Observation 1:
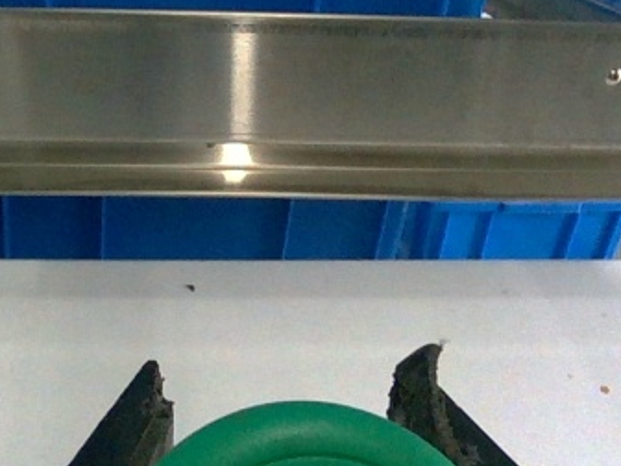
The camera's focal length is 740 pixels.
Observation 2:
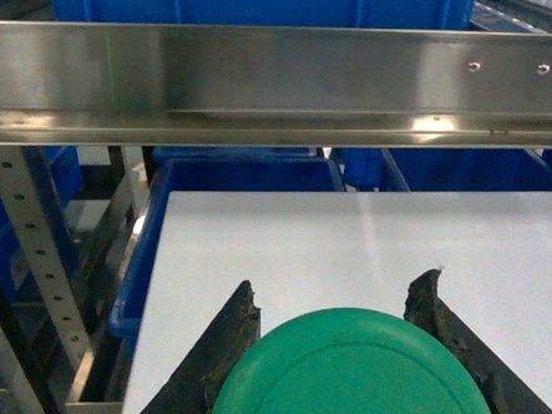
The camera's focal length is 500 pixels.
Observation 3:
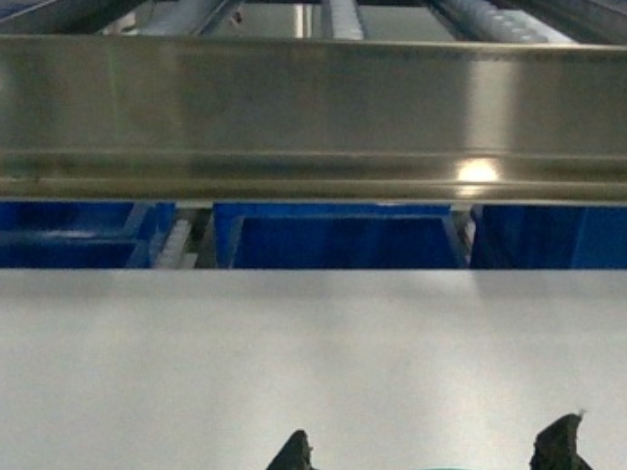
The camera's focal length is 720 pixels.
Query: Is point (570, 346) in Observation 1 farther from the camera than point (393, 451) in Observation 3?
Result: Yep.
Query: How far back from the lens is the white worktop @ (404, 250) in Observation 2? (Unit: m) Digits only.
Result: 0.465
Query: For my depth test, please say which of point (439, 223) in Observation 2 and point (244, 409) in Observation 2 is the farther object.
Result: point (439, 223) in Observation 2
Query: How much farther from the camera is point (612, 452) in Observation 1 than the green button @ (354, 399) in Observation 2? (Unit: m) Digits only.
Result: 0.333
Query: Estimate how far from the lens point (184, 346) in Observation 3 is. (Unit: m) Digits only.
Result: 0.467
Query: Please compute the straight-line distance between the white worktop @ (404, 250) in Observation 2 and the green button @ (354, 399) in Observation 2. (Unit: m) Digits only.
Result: 0.413
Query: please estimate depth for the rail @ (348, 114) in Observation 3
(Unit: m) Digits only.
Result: 0.433
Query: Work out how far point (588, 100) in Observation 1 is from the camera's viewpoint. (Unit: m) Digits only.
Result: 0.391
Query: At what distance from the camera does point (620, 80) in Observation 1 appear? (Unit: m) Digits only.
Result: 0.388
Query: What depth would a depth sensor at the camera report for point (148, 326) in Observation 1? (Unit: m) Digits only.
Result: 0.422
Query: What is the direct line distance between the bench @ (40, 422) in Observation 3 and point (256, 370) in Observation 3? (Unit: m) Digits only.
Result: 0.127
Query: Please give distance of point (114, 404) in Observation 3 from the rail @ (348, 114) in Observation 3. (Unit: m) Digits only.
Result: 0.219
